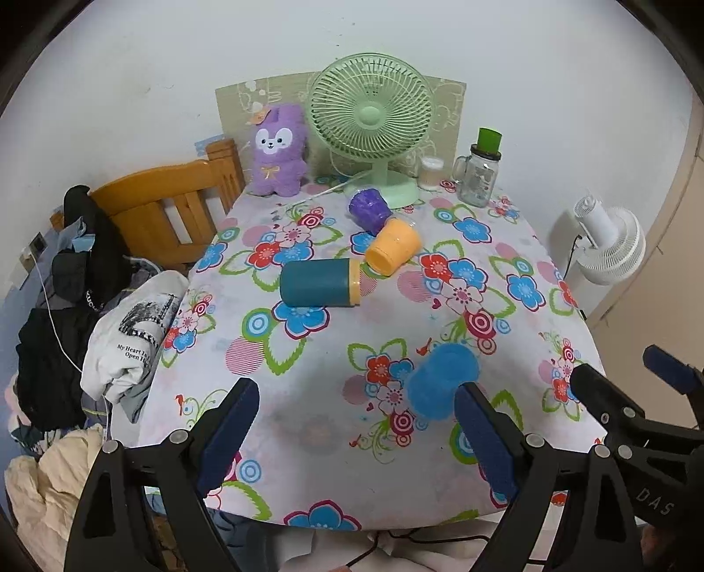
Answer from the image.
**If you stretched a string from point (471, 378) straight to the teal cup @ (321, 288), how long would it be? Use a full sentence.**
The distance of point (471, 378) from the teal cup @ (321, 288) is about 21.7 centimeters.

**Camera distance of the orange cup @ (393, 252)? Use a full sentence.**
The depth of the orange cup @ (393, 252) is 39.3 centimeters.

**From this vantage point, how far off is point (573, 310)? Use a full sentence.**
Point (573, 310) lies at roughly 38.0 centimeters from the camera.

**Give me the range from the camera to point (471, 378). Use a full sentence.**
From the viewpoint of this photo, point (471, 378) is 23.6 centimeters away.

**Point (337, 150) is how far from the purple cup @ (371, 210)? Use a full sentence.**
The distance of the purple cup @ (371, 210) from point (337, 150) is about 13.8 centimeters.

**How far into the scene is the teal cup @ (321, 288), counting from the camera? Use a full sentence.**
The teal cup @ (321, 288) has a depth from the camera of 35.6 centimeters.

**Work out how far point (436, 81) is from the camera's viewpoint. Use a full sentence.**
From where the picture was taken, point (436, 81) is about 44.8 centimeters away.

